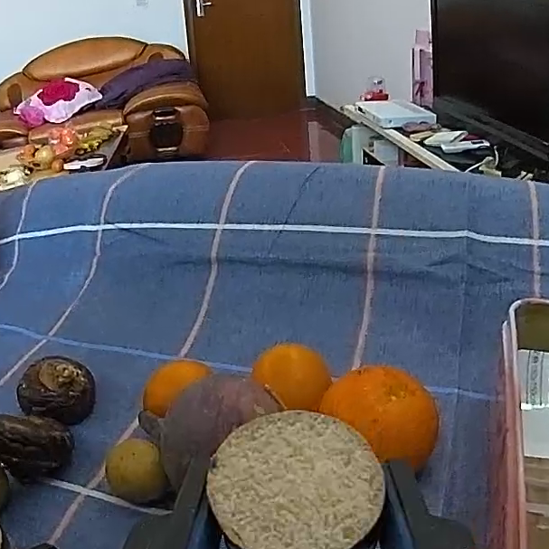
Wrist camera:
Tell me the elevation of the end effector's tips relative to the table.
6.4 centimetres
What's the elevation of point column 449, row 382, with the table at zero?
0.0 centimetres
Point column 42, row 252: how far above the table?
1.6 centimetres
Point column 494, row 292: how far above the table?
2.4 centimetres
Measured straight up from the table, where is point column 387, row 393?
3.2 centimetres
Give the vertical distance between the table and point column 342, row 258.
3.1 centimetres
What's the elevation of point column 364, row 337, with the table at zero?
0.0 centimetres
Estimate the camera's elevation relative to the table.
16.7 centimetres
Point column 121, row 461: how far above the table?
1.8 centimetres
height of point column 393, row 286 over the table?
2.1 centimetres
